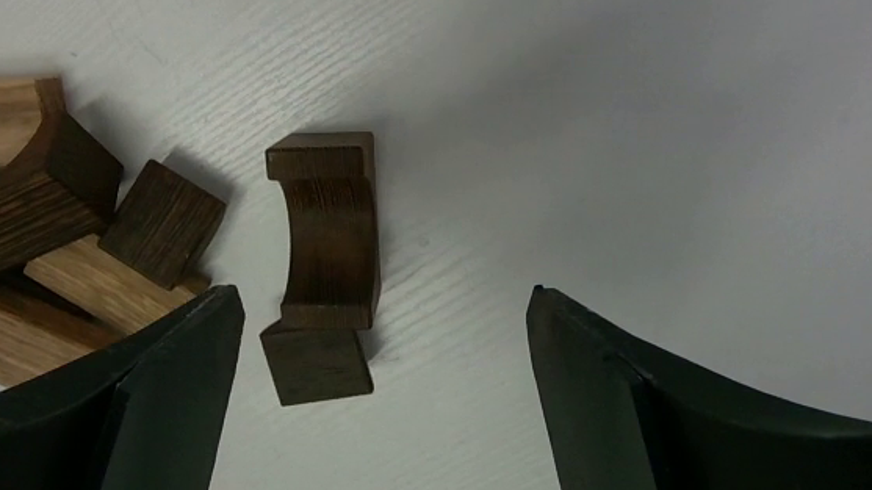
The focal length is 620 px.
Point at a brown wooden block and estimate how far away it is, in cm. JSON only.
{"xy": [165, 224], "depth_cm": 20.7}
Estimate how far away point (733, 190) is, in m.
0.20
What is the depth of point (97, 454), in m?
0.08
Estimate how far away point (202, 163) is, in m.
0.22
